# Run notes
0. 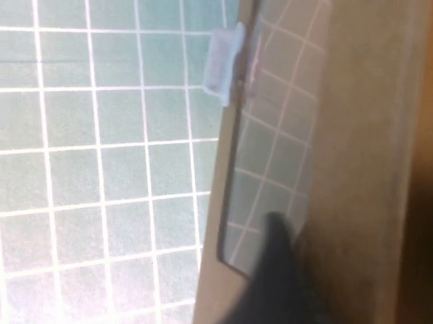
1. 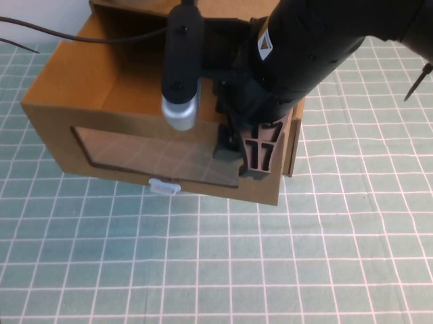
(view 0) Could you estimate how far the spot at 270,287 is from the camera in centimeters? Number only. 7.6
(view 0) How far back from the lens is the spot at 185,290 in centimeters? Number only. 35.7
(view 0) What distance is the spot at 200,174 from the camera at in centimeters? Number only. 36.3
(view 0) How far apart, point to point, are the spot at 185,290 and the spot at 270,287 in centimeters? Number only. 29.5
